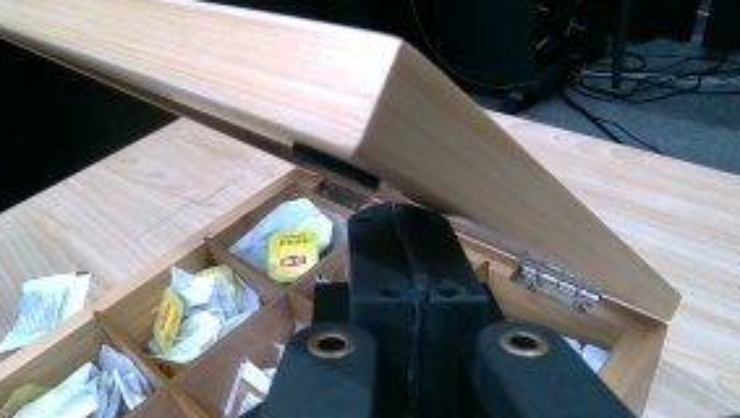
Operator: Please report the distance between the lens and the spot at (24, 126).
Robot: 98 cm
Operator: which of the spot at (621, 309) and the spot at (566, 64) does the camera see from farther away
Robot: the spot at (566, 64)
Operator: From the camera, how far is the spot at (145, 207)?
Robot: 49 cm
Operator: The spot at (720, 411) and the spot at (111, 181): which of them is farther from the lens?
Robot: the spot at (111, 181)
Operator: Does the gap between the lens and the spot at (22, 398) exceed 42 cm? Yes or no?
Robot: no
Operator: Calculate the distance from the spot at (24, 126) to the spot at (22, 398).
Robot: 89 cm
